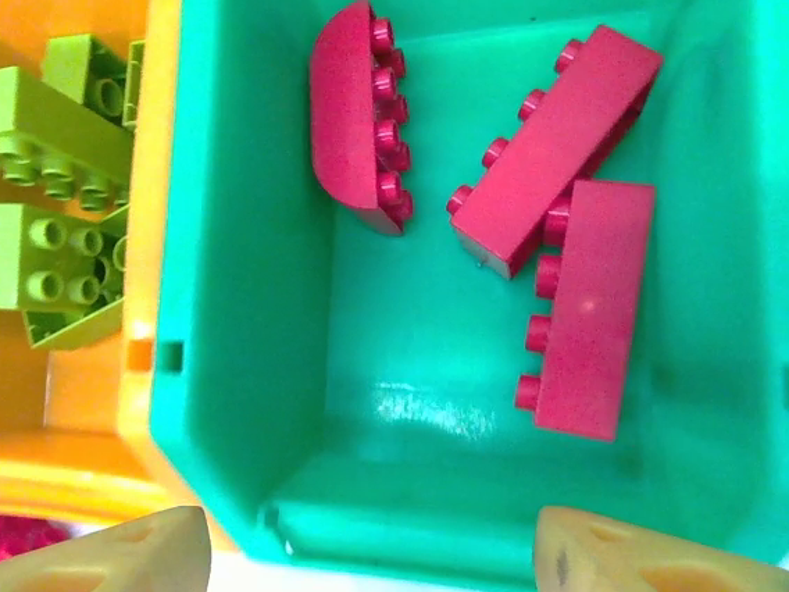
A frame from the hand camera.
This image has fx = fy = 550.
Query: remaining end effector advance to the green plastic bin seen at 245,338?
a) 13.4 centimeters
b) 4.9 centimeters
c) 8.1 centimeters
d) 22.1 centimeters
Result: b
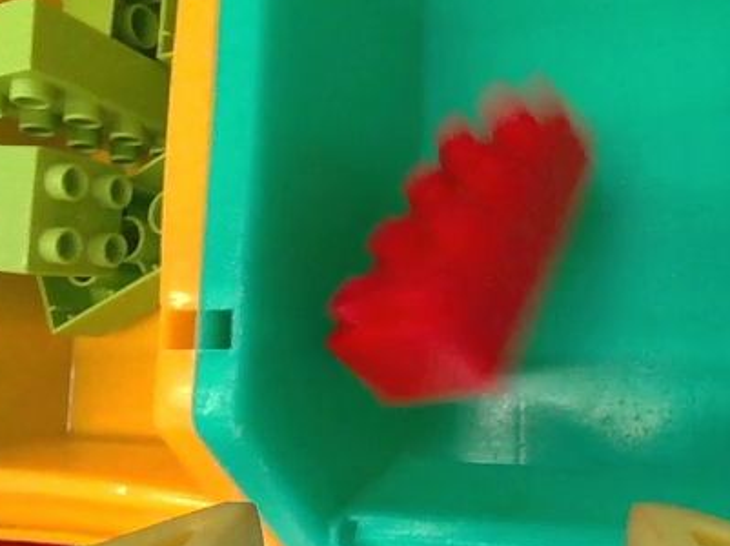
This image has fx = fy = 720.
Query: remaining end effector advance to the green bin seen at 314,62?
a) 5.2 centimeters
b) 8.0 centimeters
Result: b
